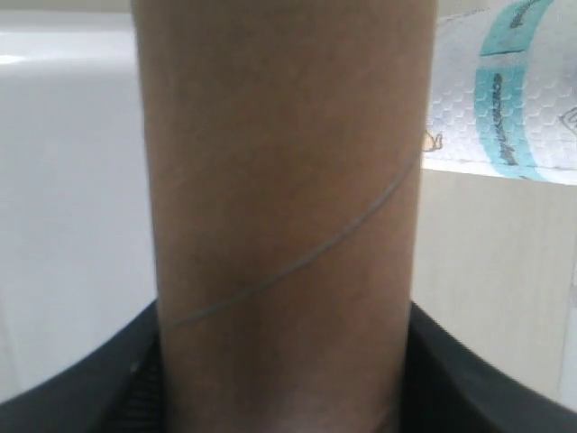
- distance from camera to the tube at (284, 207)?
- About 0.067m.
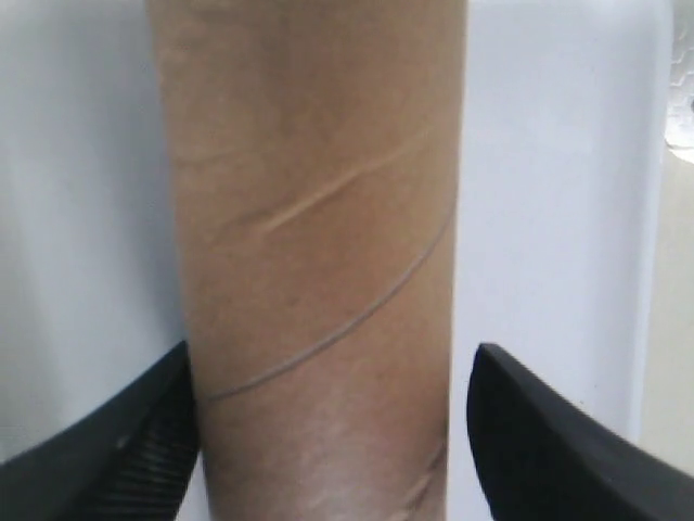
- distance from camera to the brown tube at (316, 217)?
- About 0.082m.
